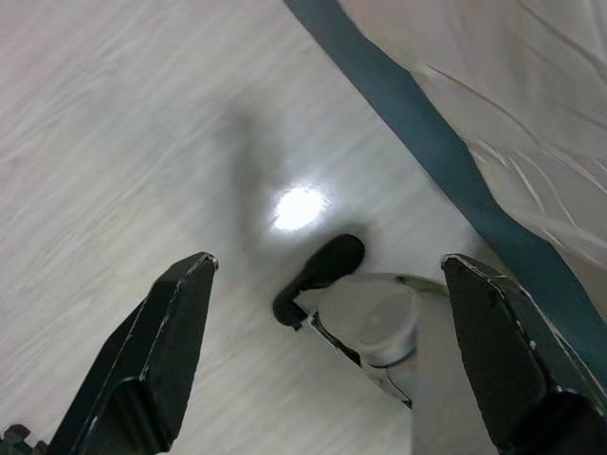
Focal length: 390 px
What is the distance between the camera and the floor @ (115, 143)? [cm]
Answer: 60.5 cm
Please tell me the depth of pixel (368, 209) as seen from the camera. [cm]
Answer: 62.0 cm
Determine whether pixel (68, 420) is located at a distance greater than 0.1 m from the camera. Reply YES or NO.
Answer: NO
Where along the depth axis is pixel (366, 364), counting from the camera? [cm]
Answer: 30.6 cm
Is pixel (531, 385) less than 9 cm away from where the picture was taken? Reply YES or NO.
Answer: YES
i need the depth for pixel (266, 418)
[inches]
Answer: 25.7 in
